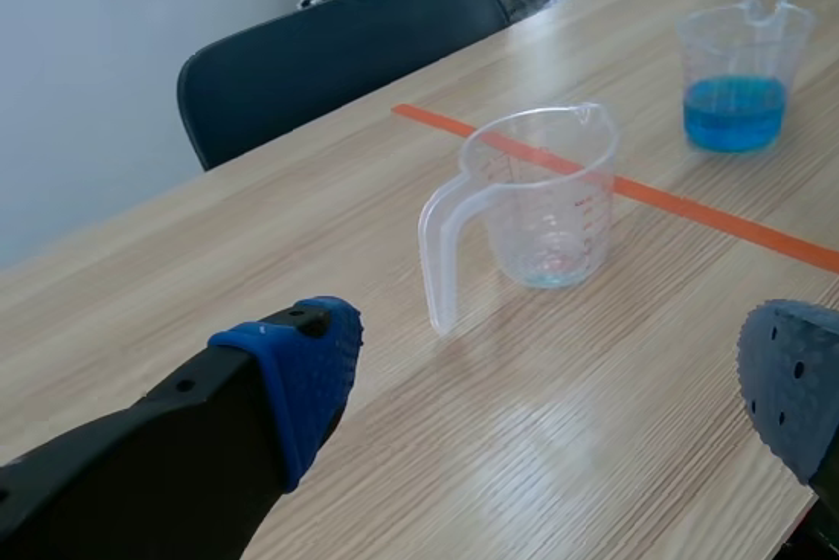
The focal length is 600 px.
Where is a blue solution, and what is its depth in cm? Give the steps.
Position in the image: (734, 113)
Edges: (684, 113), (783, 113)
Size in pixels = 783 − 684 = 99 px
Actual size ≈ 7.3 cm
Depth = focal length × actual size ÷ size in pixels = 600 × 7.3 ÷ 99 = 44.2 cm
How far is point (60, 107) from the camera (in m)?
1.574
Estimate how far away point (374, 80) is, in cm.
75.3
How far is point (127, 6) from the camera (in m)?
1.598
